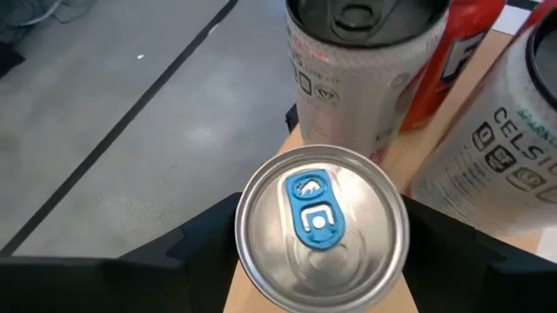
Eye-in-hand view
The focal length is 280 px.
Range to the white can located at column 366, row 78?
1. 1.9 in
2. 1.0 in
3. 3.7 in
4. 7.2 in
3.
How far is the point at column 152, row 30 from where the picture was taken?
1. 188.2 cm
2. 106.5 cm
1.
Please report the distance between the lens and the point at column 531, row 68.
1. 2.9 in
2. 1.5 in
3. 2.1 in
1.
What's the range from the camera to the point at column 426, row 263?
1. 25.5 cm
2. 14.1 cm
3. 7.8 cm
3.
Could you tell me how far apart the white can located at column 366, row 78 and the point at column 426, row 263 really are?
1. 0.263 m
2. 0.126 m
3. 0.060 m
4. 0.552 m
3.
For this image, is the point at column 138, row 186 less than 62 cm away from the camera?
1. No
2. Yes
1.
